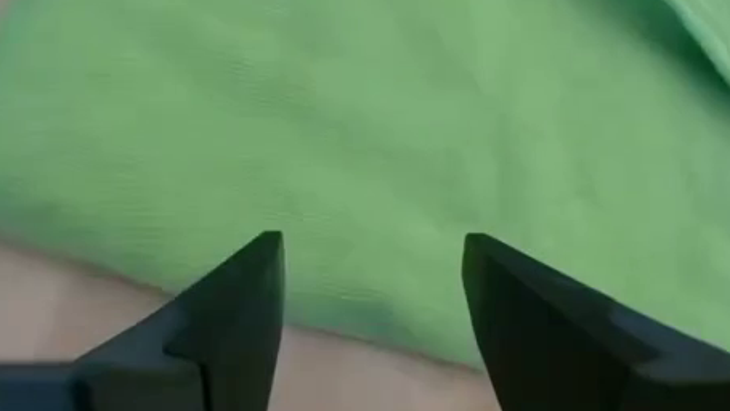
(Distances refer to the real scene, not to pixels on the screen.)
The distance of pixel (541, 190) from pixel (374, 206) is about 64 mm.
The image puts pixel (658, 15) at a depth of 233 mm.
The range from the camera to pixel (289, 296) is 143 mm.
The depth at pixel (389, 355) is 150 mm.
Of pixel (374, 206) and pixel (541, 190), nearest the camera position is pixel (374, 206).
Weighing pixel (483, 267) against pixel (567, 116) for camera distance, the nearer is pixel (483, 267).
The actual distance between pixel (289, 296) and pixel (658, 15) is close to 203 mm.
